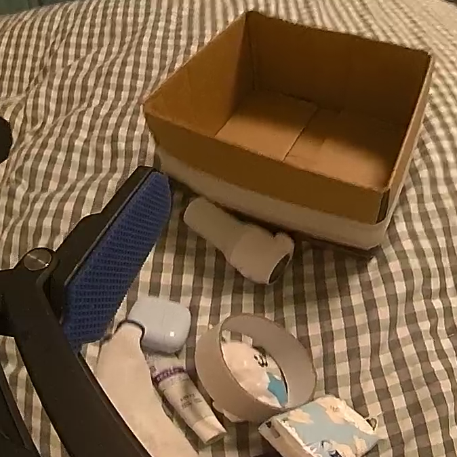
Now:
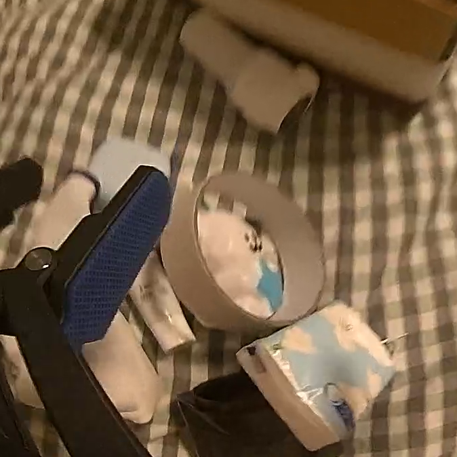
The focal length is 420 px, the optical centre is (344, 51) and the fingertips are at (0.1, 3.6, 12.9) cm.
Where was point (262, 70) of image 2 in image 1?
[250, 240]
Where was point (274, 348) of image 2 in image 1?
[283, 420]
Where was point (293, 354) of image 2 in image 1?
[297, 424]
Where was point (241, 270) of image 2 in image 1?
[255, 379]
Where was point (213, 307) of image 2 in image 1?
[237, 403]
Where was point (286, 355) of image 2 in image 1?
[292, 424]
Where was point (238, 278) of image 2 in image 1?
[253, 384]
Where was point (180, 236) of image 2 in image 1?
[209, 359]
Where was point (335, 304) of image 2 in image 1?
[326, 396]
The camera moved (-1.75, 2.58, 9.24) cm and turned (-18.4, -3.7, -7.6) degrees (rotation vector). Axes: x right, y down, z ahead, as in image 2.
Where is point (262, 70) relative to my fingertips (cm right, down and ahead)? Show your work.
Same point in image 1: (250, 240)
Lens distortion: too large to triangulate
Depth by eye: about 25.6 cm
Right of the camera = (x - centre x) * depth / focal length = (262 - 344) * 25.6 / 420 = -5.0 cm
Down from the camera = (y - centre y) * depth / focal length = (70 - 51) * 25.6 / 420 = 1.2 cm
Offset = (right, down, depth) - fingertips = (-5.0, 1.2, 25.6) - (0.1, 3.6, 12.9) = (-5.1, -2.4, 12.7) cm
Between the fingers? no
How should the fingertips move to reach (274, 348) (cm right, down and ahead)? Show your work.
Same point in image 1: (283, 420)
Lens distortion: too large to triangulate
Depth by eye: about 12.6 cm
Right of the camera: about -2.6 cm
Down from the camera: about 11.1 cm
Offset = (right, down, depth) - fingertips = (-2.6, 11.1, 12.6) - (0.1, 3.6, 12.9) = (-2.7, 7.5, -0.3) cm
Between the fingers? no
